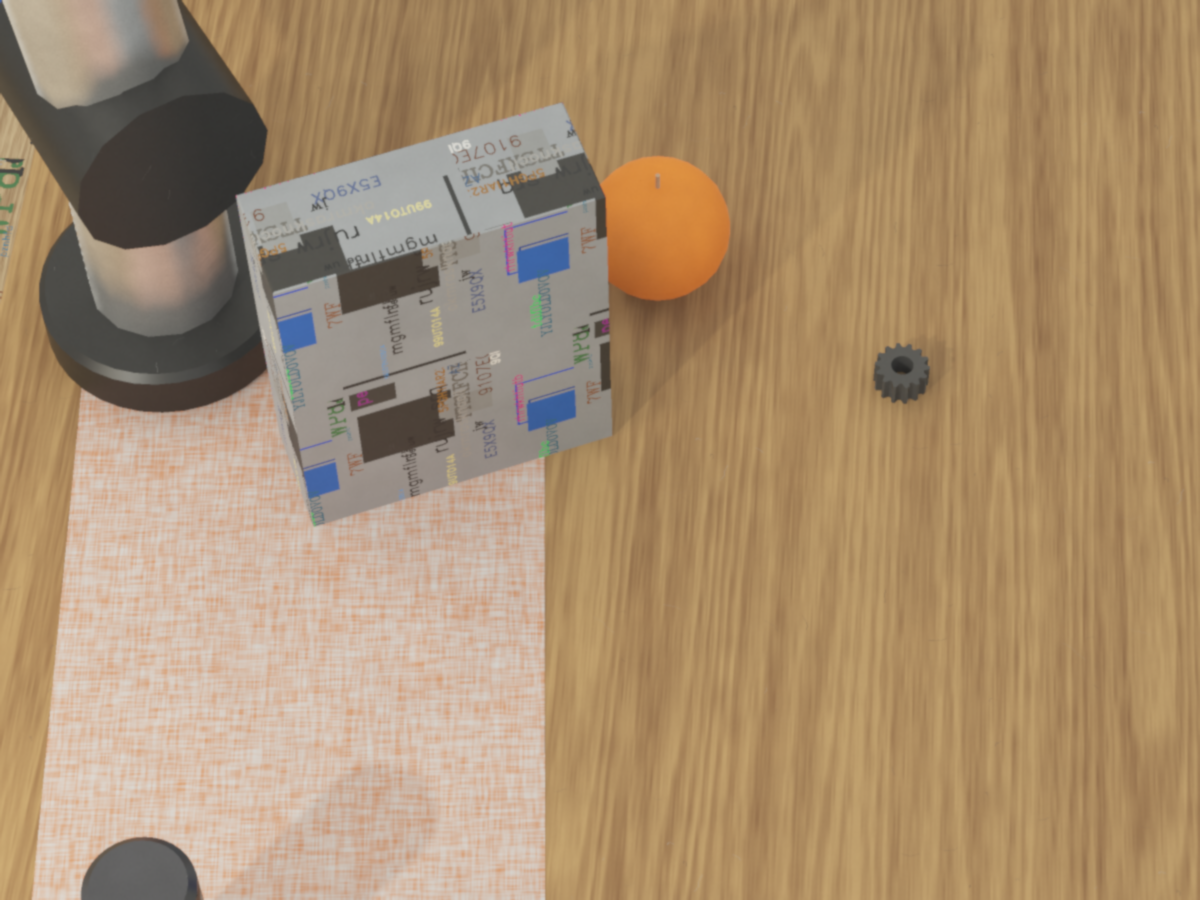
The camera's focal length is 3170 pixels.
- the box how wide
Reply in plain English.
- 0.18 meters or so.
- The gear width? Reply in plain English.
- Probably around 0.03 meters.
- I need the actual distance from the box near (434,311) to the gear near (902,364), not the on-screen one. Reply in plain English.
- The distance is about 0.30 meters.
